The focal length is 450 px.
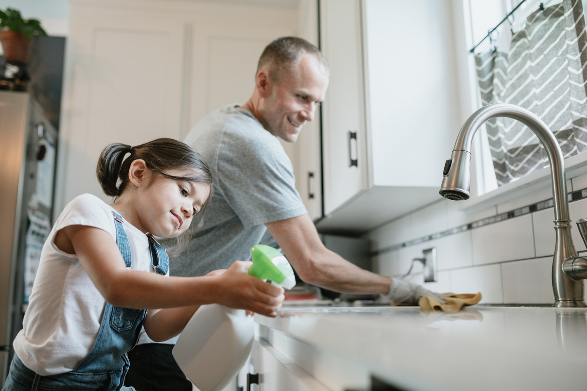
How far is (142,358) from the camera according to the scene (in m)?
1.08

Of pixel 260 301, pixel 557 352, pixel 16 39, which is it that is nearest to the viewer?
pixel 557 352

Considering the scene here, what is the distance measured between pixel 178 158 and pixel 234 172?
29 centimetres

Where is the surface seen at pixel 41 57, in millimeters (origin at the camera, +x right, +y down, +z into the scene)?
(-1493, -819, 2670)

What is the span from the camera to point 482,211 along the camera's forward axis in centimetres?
127

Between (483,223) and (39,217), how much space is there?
78.7 inches

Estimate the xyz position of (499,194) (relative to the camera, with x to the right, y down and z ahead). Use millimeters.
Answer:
(525, -3, 1147)

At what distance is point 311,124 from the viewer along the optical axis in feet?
7.48

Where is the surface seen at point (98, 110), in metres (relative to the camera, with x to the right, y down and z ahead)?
(-1.07, -0.47, 2.48)

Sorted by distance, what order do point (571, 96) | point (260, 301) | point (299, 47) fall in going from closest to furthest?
point (260, 301) → point (571, 96) → point (299, 47)

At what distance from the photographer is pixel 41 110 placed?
228 cm

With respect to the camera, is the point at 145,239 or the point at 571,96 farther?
the point at 571,96

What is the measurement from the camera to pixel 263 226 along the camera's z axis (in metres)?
1.20

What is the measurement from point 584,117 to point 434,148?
0.45 metres

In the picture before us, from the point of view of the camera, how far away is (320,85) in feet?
4.52

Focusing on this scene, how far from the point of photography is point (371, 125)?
1386 millimetres

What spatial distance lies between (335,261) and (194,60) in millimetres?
1880

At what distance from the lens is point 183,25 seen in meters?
2.65

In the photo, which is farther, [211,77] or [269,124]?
[211,77]

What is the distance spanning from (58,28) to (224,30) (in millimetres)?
1177

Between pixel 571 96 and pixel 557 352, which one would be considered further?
pixel 571 96

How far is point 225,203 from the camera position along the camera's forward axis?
1164mm

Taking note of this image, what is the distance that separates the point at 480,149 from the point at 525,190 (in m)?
0.28
